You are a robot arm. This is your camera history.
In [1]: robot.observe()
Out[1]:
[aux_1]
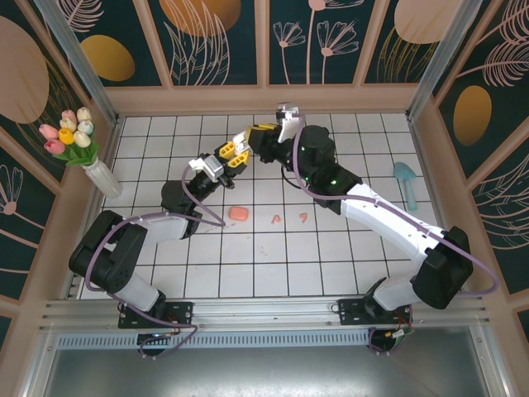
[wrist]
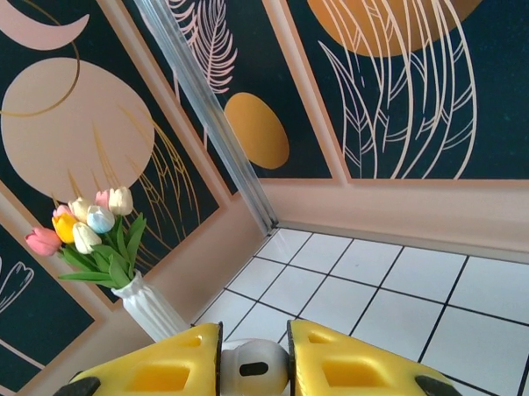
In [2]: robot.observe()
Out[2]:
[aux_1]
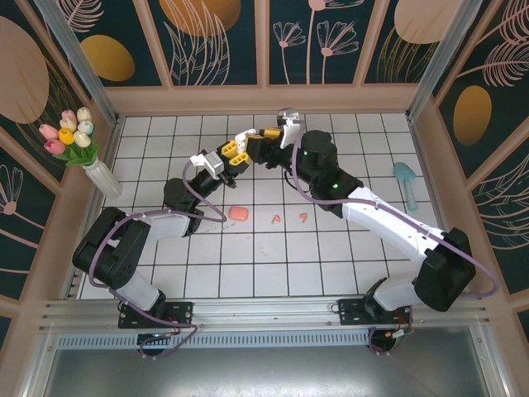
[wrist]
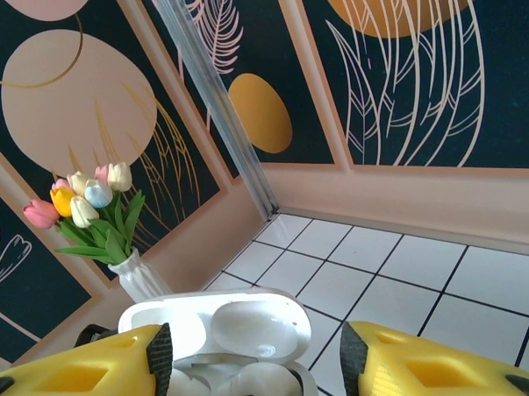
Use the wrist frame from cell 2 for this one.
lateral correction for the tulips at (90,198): left by 21.8 centimeters
